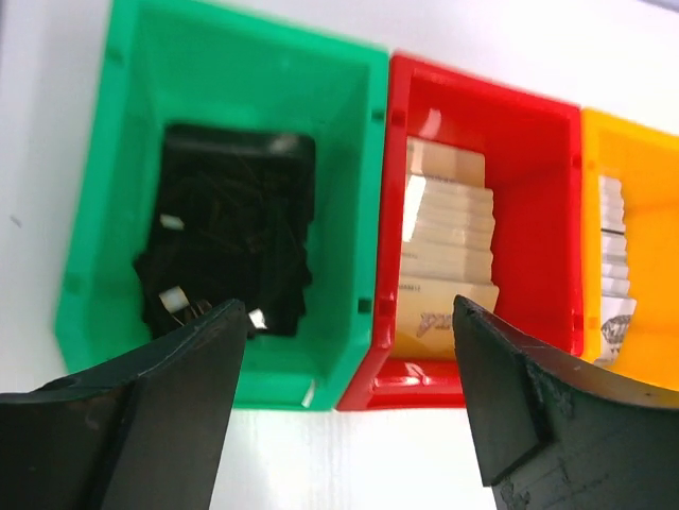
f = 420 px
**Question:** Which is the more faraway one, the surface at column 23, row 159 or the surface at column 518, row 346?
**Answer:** The surface at column 23, row 159 is deeper.

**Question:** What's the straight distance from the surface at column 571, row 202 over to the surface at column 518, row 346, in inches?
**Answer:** Close to 6.7 inches.

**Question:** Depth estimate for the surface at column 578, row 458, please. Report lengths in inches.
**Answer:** Maybe 2.6 inches.

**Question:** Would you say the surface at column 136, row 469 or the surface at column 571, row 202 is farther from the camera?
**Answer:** The surface at column 571, row 202 is farther.

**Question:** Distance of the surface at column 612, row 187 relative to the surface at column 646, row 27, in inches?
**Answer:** About 7.6 inches apart.

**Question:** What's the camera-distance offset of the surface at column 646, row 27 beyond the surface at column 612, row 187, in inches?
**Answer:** It's 2.9 inches deeper.

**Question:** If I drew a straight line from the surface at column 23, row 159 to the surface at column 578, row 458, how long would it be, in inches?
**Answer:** It's about 10.5 inches.

